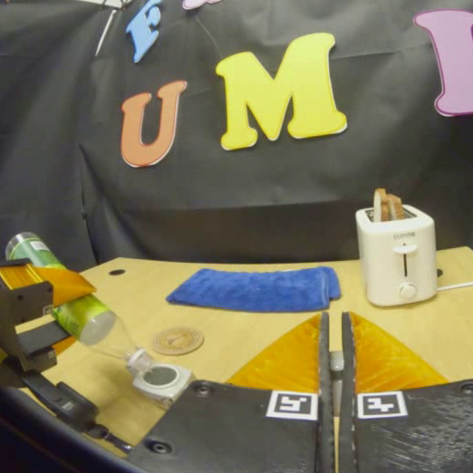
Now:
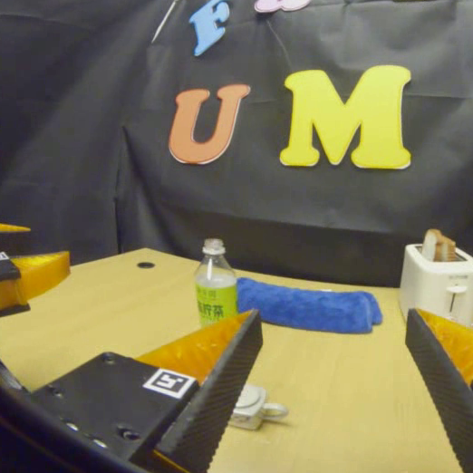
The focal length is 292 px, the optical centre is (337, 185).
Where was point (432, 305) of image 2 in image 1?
[382, 272]
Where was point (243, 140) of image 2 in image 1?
[185, 134]
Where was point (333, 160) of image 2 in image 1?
[271, 136]
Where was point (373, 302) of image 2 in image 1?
[332, 276]
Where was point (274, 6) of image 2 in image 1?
[200, 1]
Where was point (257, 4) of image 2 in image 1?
[185, 2]
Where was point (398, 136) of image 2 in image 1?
[330, 100]
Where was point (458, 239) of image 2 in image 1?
[408, 196]
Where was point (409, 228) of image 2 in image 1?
[359, 193]
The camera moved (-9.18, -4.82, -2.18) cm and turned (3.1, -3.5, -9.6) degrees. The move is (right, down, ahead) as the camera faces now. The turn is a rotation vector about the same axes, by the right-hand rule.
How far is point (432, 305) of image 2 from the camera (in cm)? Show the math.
Same point in image 1: (382, 272)
Lens distortion: too large to triangulate
Depth by eye ≈ 44.4 cm
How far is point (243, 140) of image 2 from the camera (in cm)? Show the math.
Same point in image 1: (185, 134)
Lens distortion: too large to triangulate
Depth by eye ≈ 82.6 cm
